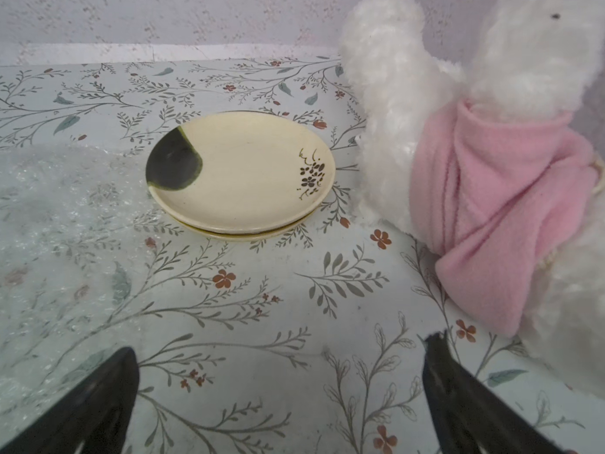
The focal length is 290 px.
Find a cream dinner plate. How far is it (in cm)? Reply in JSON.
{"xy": [240, 172], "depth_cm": 27.4}
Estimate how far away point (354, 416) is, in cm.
16.1
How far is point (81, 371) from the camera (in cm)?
16.5
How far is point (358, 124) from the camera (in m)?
0.343
